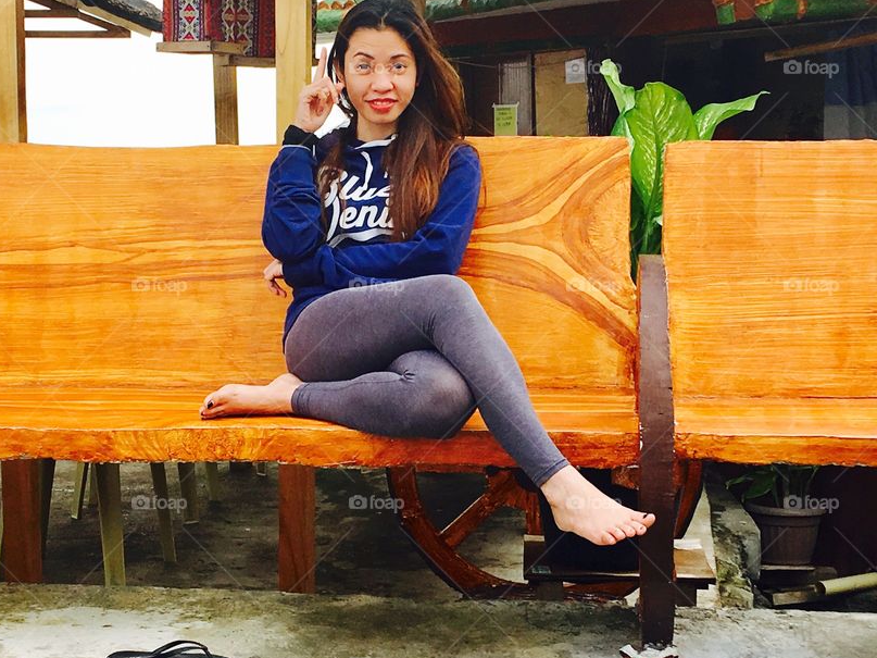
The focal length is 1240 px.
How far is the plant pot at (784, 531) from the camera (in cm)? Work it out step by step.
Endpoints: (746, 510), (824, 510)
Real size ≈ 25.1 cm
Apparent size = 824 - 746 = 78 px
Distance = focal length · real size / apparent size = 1240 · 25.1 / 78 = 399.0 cm
